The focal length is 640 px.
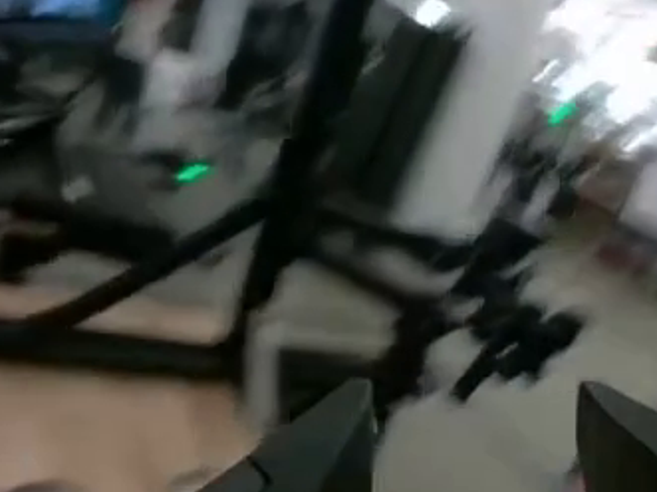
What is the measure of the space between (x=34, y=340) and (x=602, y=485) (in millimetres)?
691

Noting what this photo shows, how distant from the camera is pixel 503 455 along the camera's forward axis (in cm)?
237.1

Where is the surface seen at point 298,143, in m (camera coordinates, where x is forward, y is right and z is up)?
(0.676, -0.027, 0.103)

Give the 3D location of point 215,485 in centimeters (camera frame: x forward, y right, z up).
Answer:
(7.0, -1.2, -2.6)

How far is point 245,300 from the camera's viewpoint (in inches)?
29.65

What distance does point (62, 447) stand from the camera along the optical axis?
22.17 inches

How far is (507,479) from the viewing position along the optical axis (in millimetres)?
2227

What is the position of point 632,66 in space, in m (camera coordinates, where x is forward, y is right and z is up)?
(3.918, 1.921, 1.144)

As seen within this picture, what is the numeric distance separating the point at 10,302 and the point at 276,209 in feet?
0.949

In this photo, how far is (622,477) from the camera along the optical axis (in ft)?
0.263

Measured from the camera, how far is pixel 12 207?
543 mm

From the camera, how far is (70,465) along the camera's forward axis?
54.5 centimetres

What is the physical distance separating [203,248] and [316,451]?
63.7 cm

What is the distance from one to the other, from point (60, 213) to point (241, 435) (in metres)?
0.266

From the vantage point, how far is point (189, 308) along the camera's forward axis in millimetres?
852

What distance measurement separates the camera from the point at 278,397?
0.733m

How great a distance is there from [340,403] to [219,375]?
67.6 cm

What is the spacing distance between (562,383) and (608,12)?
2.345 meters
